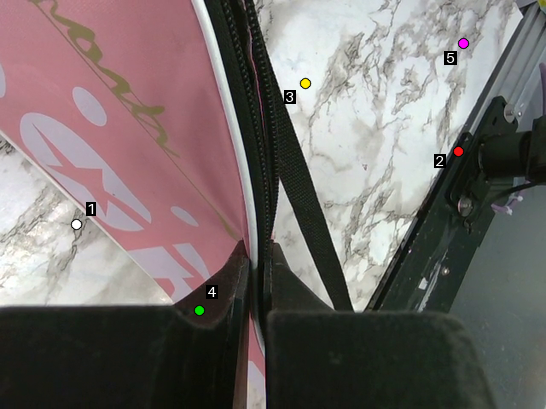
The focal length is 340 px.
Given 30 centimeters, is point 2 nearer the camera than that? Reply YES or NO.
NO
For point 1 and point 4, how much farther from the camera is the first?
About 18.1 centimeters
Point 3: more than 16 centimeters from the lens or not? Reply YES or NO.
YES
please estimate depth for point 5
About 47.2 centimeters
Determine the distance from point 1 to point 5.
About 53.6 centimeters
